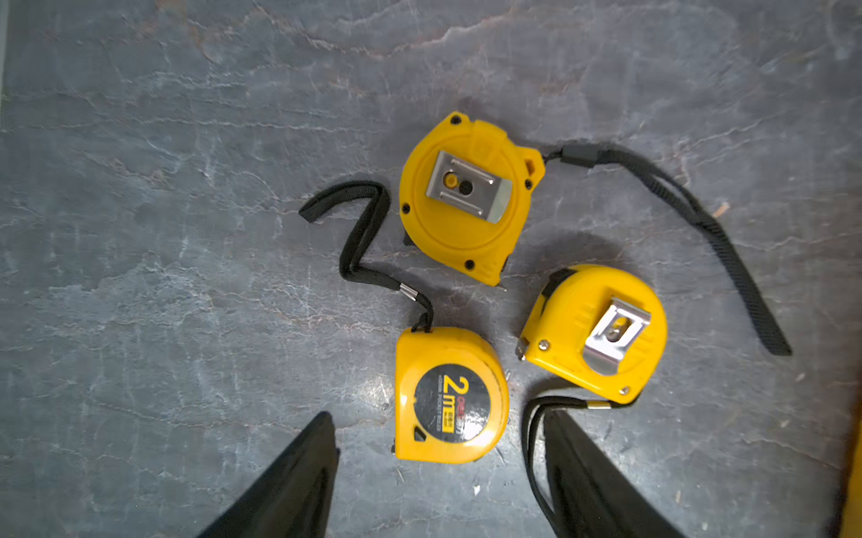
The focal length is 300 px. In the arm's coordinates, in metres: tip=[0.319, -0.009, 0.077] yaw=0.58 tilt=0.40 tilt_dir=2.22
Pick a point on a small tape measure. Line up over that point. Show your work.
Small tape measure: at (450, 382)
Going straight down, the gripper lands at: (437, 370)
Error right in the picture ~ 0.005 m
Error up in the picture ~ -0.005 m
Picture right, in the arm's axes = (cos(yaw), sin(yaw)) = (cos(0.58), sin(0.58)) = (0.836, 0.548)
Picture up, in the arm's axes = (-sin(yaw), cos(yaw)) = (-0.548, 0.836)
Move = error right * picture right + error up * picture up = 0.005 * (0.836, 0.548) + (-0.005) * (-0.548, 0.836) = (0.007, -0.001) m
Goal = tip + move = (0.319, -0.009) + (0.007, -0.001) = (0.326, -0.010) m
Distance to move = sqrt(0.007**2 + (-0.001)**2) = 0.007 m
Lined up before moving (within 0.02 m)? 0.007 < 0.02, so yes
